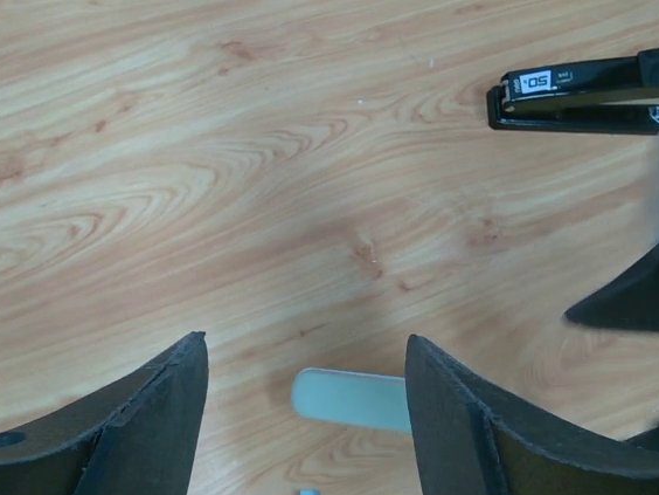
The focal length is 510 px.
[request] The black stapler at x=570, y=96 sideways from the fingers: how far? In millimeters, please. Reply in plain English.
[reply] In the left-right direction, the black stapler at x=570, y=96 is displaced from the claw by 176 millimeters right.
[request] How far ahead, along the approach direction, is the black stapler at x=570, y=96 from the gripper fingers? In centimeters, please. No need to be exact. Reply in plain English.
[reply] The approach-axis offset between the TCP and the black stapler at x=570, y=96 is 23 centimeters.
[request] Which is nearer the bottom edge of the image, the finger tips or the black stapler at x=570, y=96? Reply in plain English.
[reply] The finger tips are nearer the bottom of the image than the black stapler at x=570, y=96.
